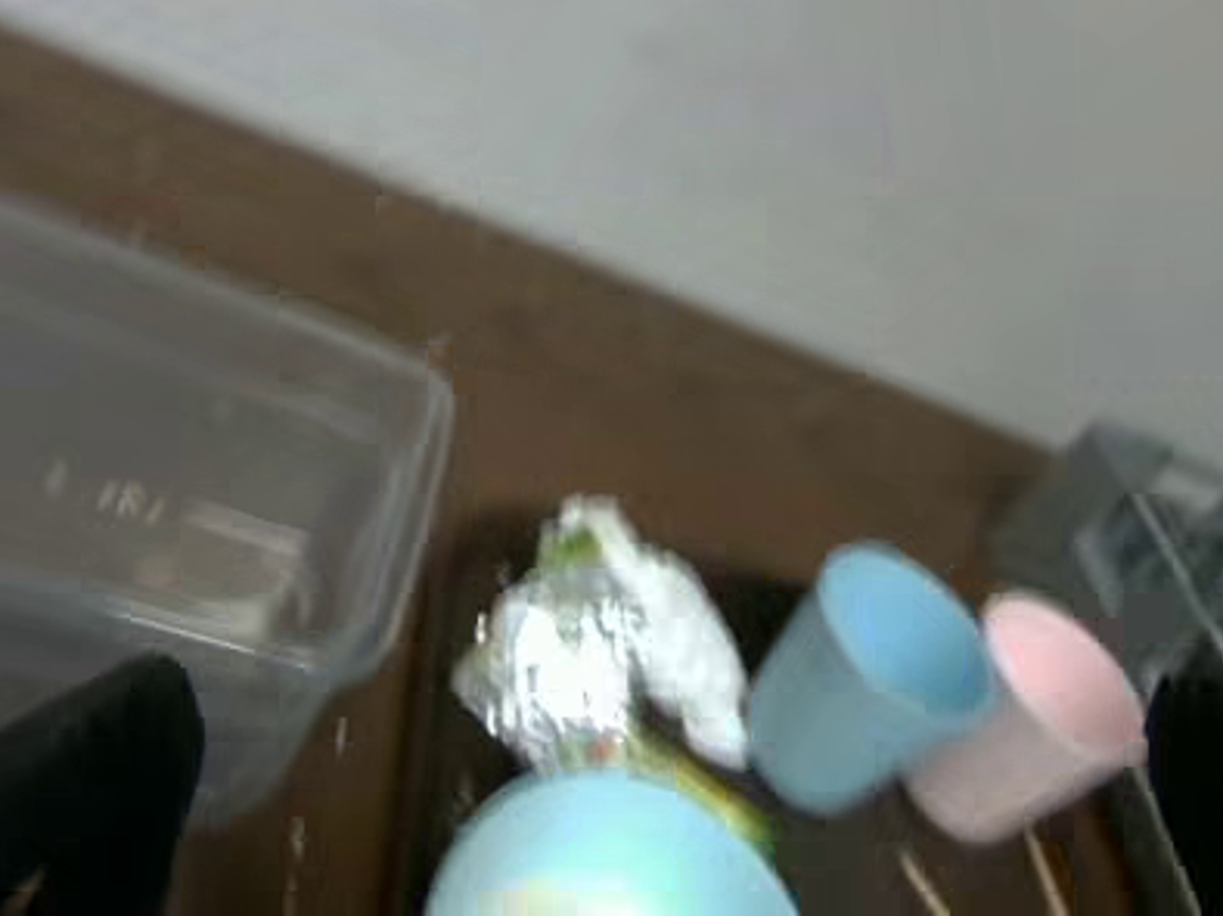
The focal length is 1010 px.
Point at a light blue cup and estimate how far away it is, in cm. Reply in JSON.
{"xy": [833, 715], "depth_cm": 36.3}
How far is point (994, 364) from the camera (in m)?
0.733
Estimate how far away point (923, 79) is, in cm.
60.7
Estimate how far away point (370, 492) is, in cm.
35.5
